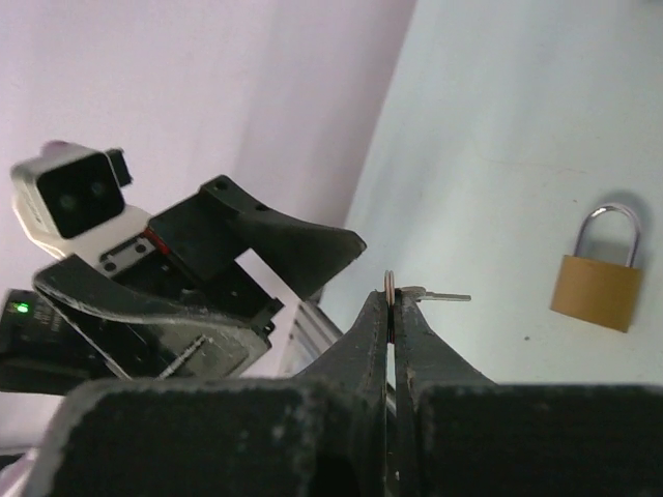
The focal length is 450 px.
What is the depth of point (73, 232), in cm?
24.7
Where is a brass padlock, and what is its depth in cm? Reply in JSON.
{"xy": [596, 285], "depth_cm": 35.4}
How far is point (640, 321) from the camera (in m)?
0.338
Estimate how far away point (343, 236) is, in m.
0.246
